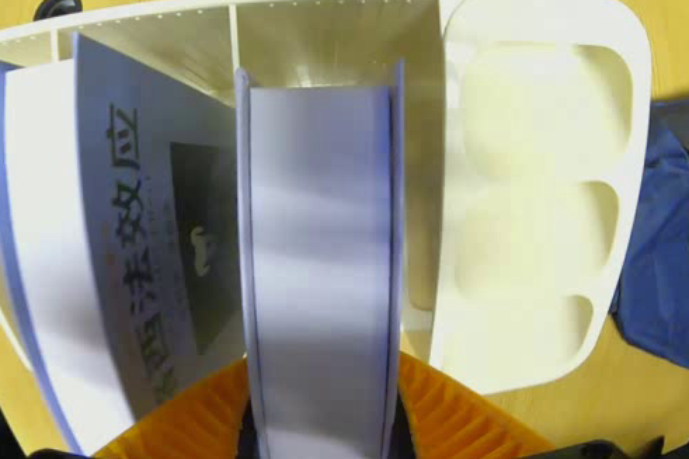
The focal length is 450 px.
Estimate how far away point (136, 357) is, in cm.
12.0
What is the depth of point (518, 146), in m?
0.17
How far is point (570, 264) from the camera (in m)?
0.18
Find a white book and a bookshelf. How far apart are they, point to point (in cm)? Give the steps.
White book: pixel (322, 275), depth ≈ 10.3 cm
Bookshelf: pixel (542, 68), depth ≈ 16.1 cm
Difference across the image ≈ 11.5 cm
Depth difference = 16.1 - 10.3 = 5.8 cm
Total distance = √(difference across the image² + depth difference²) = √(11.5² + 5.8²) = 12.9 cm
